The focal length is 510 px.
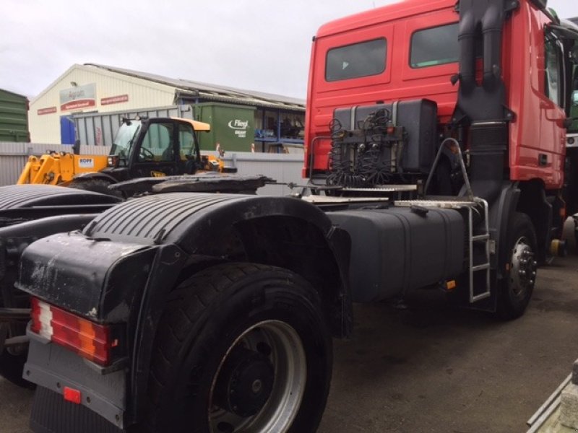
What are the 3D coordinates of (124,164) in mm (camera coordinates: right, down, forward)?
(-3117, -993, 9719)

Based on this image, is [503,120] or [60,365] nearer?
[60,365]

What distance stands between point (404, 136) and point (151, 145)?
21.1 ft

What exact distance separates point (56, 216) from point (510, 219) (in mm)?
3664

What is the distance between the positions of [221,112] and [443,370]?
16114 mm

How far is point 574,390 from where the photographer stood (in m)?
2.06

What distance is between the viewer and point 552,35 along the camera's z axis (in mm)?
5113

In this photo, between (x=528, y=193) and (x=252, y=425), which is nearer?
(x=252, y=425)

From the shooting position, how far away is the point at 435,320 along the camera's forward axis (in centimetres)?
497

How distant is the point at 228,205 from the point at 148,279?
0.48 metres

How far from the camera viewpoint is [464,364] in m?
3.93

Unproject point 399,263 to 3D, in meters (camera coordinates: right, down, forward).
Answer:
(0.70, 0.30, 3.23)

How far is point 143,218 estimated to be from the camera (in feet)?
7.38

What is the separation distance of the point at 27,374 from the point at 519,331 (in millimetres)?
4044

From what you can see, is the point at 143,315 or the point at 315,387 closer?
the point at 143,315

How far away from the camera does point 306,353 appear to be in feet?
8.07

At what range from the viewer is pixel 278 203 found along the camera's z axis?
235cm

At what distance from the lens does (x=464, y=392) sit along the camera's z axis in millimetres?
3453

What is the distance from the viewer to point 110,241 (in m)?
2.12

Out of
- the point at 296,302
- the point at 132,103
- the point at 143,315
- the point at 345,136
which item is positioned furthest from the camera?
the point at 132,103

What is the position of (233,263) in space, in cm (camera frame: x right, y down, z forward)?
(-26, 22, 235)

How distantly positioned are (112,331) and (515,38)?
4.16 meters

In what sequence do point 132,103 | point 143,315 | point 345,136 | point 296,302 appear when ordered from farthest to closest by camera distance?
point 132,103 > point 345,136 > point 296,302 > point 143,315
